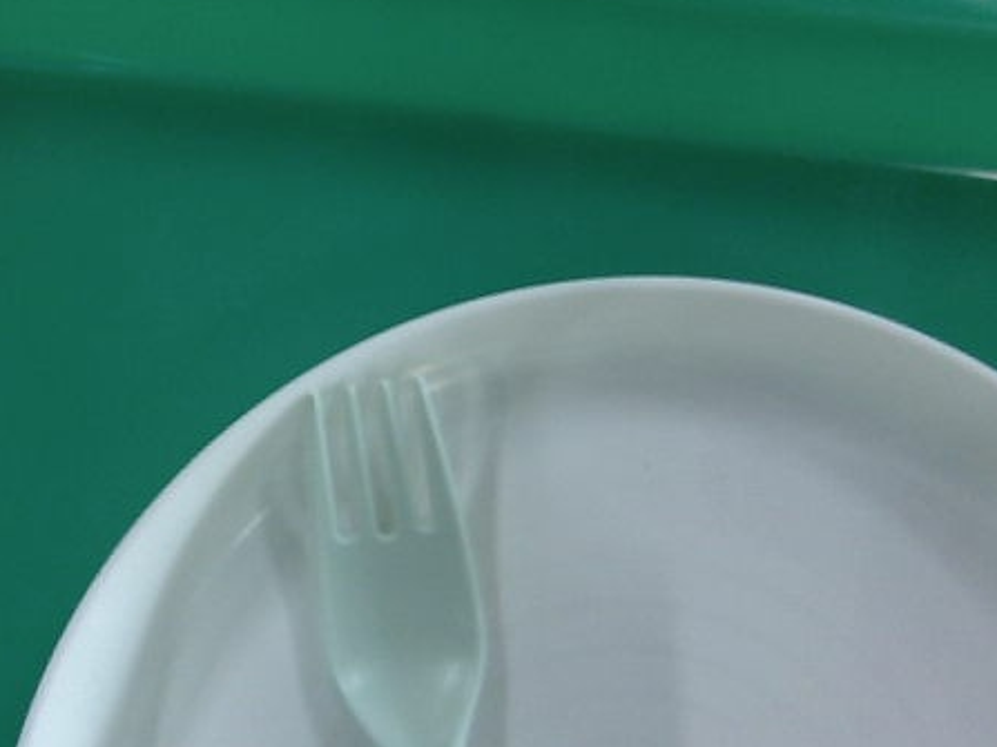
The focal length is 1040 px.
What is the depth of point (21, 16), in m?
0.15
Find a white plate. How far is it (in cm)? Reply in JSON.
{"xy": [781, 534], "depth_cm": 15.8}
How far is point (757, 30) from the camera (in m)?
0.14
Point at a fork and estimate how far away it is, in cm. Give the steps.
Location: (404, 627)
Opposite edges: (330, 661), (484, 637)
Size in pixels = sqrt((484 - 330)^2 + (661 - 637)^2) = 156 px
Actual size ≈ 2.4 cm
Depth = focal length * actual size / size in pixels = 1040 * 2.4 / 156 = 16.0 cm
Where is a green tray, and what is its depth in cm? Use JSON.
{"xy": [56, 143], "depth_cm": 16.6}
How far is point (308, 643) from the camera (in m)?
0.16
